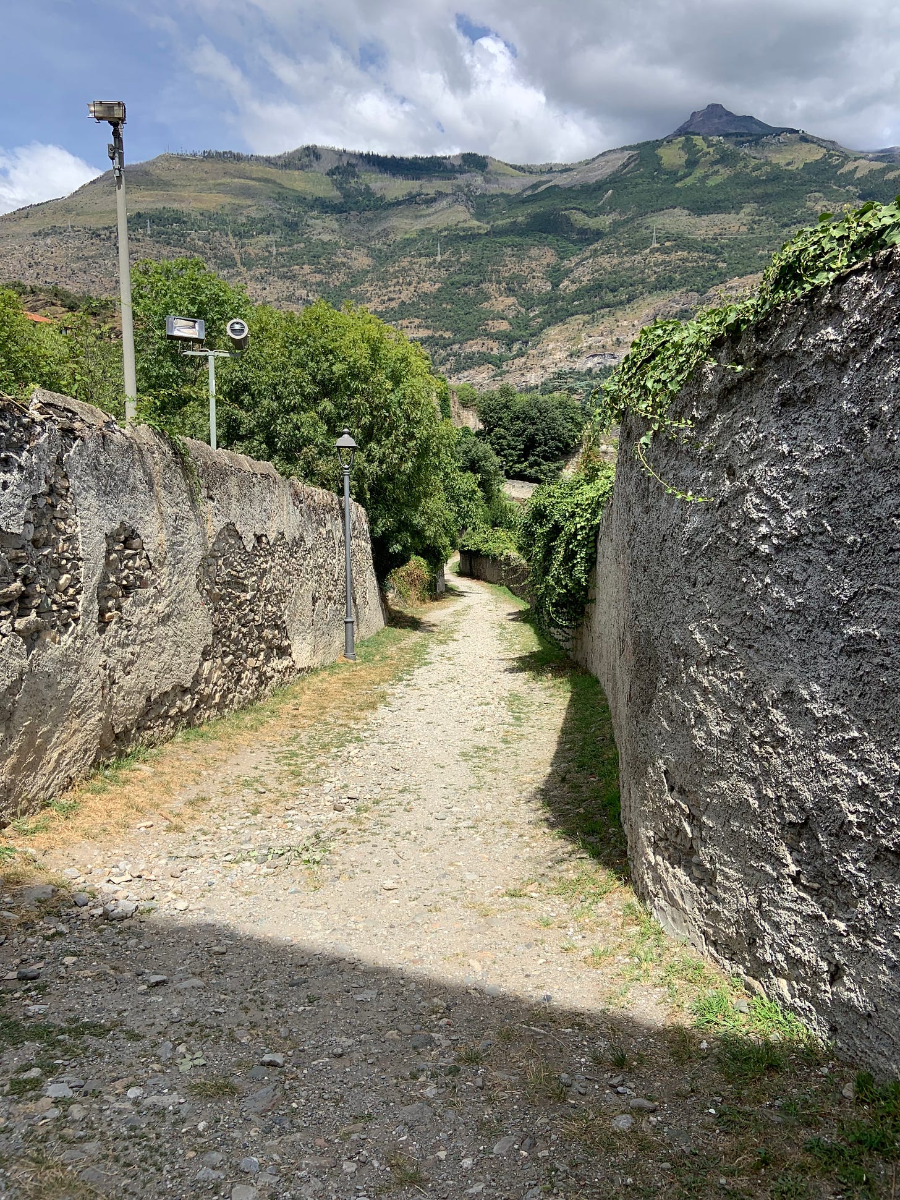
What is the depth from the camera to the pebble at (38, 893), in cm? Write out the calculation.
Edge pixels: (20, 896), (56, 890)
True size across the view ~ 19.7 cm
Size in pixels = sqrt((56 - 20)**2 + (896 - 890)**2) = 36 px
Focal length ~ 720 px
Depth = focal length * true size / size in pixels = 720 * 19.7 / 36 = 394.0 cm
